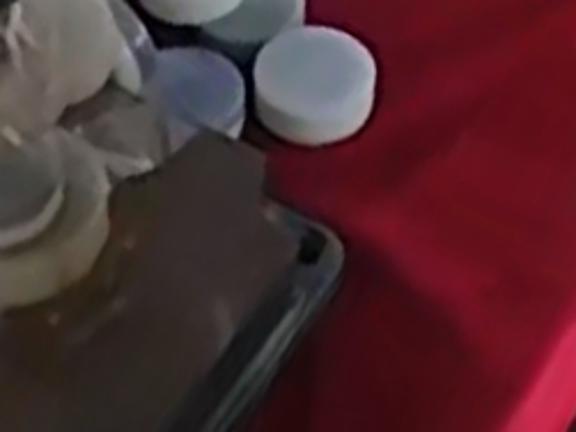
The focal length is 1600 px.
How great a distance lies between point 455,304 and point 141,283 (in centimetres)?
9.0

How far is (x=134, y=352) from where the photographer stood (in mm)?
370

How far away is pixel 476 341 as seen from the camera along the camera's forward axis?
1.385 feet

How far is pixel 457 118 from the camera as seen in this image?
0.453 metres

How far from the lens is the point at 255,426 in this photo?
388 millimetres

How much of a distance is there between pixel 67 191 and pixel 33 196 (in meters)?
0.014

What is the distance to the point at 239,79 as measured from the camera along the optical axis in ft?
1.479

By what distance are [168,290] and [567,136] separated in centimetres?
13.9

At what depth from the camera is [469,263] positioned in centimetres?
43.1

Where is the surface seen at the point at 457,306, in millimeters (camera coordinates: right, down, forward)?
(44, 24, 423)

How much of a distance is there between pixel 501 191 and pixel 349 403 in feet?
0.278

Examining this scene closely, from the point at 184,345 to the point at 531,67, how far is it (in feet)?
0.488

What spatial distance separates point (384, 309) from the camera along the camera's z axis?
41.6cm

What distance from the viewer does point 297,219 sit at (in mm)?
423

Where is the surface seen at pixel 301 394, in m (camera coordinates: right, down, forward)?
(0.003, 0.044, 0.398)

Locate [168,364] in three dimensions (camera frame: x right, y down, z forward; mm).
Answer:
(-28, 34, 369)

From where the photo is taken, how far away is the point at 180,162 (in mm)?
400
